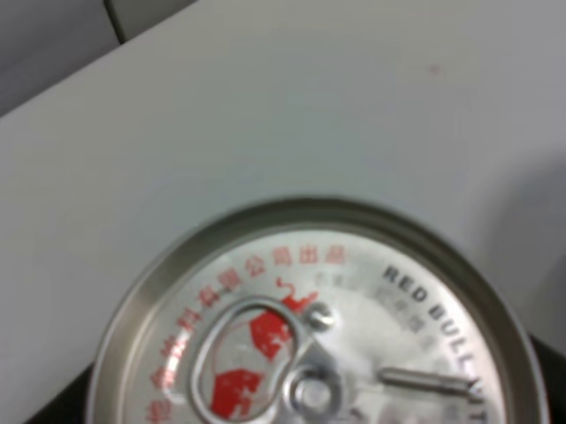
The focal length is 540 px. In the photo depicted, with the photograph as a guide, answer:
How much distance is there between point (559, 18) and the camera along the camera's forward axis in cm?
23.7

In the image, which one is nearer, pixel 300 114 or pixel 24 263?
pixel 24 263

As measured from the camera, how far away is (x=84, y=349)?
167 millimetres

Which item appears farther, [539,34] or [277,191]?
[539,34]

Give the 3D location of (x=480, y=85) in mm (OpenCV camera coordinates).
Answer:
(80, -49, 218)

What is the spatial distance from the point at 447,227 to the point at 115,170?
12.2 cm

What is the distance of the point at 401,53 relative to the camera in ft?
0.749

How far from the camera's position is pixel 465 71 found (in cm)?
22.2

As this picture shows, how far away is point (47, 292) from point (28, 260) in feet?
0.049

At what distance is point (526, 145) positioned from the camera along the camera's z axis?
202 millimetres

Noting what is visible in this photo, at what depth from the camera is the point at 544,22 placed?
23.6cm

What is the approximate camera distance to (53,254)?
0.184 metres

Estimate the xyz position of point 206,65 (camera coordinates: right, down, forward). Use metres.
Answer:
(-0.032, -0.060, 0.228)

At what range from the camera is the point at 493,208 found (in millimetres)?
189

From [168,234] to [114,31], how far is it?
0.468 feet

